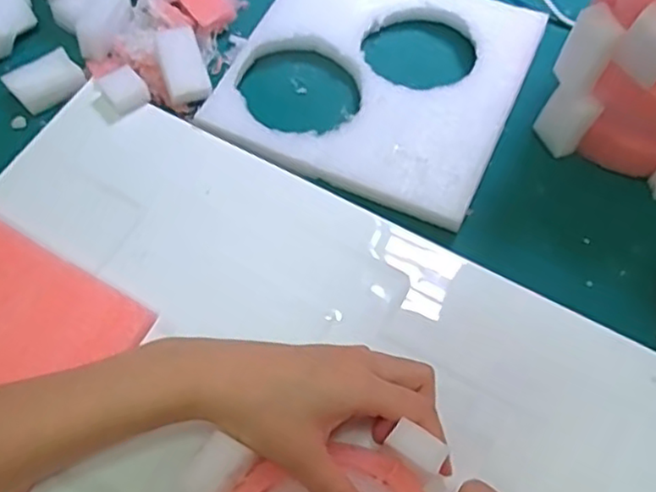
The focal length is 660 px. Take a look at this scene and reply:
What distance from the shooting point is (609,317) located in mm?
389

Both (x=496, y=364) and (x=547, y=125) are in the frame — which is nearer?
(x=496, y=364)

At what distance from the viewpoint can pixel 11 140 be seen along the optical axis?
42.3cm

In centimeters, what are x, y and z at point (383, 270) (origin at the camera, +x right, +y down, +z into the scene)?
(3.1, 1.5, 38.3)

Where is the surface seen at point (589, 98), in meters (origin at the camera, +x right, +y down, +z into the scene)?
(0.153, -0.084, 0.413)

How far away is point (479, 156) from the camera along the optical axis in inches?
16.44

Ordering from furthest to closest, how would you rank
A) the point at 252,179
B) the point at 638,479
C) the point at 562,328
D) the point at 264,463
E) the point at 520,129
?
the point at 520,129
the point at 252,179
the point at 562,328
the point at 638,479
the point at 264,463

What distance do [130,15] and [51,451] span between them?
0.31 metres

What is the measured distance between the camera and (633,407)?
0.35m

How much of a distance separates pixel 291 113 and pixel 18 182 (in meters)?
0.17

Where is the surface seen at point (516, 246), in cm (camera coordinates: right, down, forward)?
(11.3, 0.1, 41.1)

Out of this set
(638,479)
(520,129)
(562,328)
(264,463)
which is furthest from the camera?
(520,129)

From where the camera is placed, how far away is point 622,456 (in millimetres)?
334

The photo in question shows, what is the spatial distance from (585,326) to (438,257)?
3.48 inches

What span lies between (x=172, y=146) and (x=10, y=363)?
162mm

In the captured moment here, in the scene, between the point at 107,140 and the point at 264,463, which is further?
the point at 107,140

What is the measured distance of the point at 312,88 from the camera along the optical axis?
459mm

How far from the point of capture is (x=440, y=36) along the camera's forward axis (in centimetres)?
49.3

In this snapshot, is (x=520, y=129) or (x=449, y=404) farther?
(x=520, y=129)

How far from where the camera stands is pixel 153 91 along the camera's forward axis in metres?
0.44

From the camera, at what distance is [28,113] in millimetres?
431

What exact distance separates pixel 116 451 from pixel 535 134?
1.058ft

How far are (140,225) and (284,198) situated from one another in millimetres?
86
